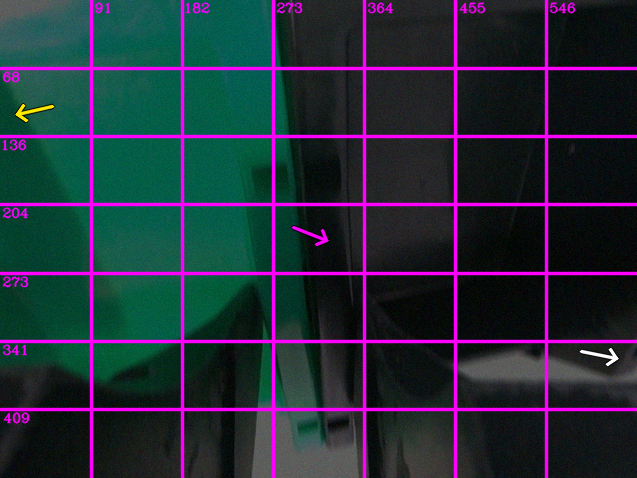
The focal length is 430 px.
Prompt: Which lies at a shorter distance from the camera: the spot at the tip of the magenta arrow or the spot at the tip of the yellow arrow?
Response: The spot at the tip of the magenta arrow.

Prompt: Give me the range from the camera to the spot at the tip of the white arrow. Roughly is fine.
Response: 16cm.

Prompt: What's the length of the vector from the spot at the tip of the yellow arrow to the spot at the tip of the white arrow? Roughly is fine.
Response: 23cm.

